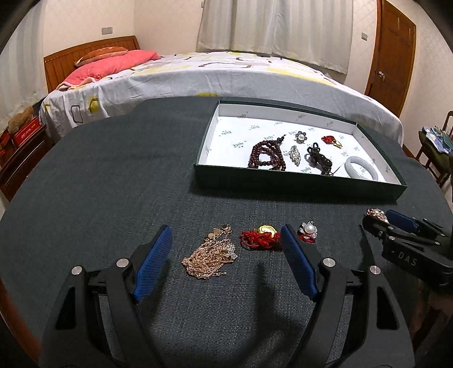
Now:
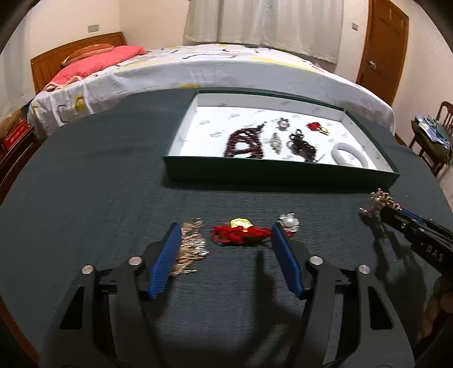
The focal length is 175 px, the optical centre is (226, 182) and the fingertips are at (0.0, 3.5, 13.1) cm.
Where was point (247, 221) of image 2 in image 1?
[273, 228]
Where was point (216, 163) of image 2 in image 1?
[243, 173]
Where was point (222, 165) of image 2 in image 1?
[249, 175]
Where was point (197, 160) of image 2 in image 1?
[225, 170]
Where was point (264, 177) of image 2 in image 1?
[286, 188]
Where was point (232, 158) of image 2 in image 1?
[258, 169]
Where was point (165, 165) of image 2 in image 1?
[194, 173]
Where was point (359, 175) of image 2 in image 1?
[370, 188]
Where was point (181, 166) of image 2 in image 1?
[210, 175]
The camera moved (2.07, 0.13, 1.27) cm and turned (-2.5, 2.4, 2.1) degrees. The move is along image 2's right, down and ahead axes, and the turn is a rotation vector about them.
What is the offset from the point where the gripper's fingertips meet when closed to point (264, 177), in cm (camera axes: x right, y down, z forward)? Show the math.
Match in image 1: (286, 188)
Lens distortion: too large to triangulate
Depth by eye ≈ 17.6 cm
Right of the camera = (x - centre x) · depth / focal length = (264 - 226) · 17.6 / 175 = 3.8 cm
Down from the camera = (y - centre y) · depth / focal length = (177 - 182) · 17.6 / 175 = -0.5 cm
Offset = (right, down, depth) - fingertips = (3.8, -0.5, 17.6) - (0.0, 3.5, 13.1) = (3.8, -4.0, 4.5) cm
Between the fingers? no
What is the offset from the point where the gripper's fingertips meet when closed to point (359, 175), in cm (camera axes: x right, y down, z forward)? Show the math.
Match in image 1: (370, 188)
Lens distortion: too large to triangulate
Depth by eye ≈ 16.9 cm
Right of the camera ≈ 16.2 cm
Down from the camera ≈ -0.8 cm
Offset = (right, down, depth) - fingertips = (16.2, -0.8, 16.9) - (0.0, 3.5, 13.1) = (16.2, -4.3, 3.8) cm
Between the fingers? no
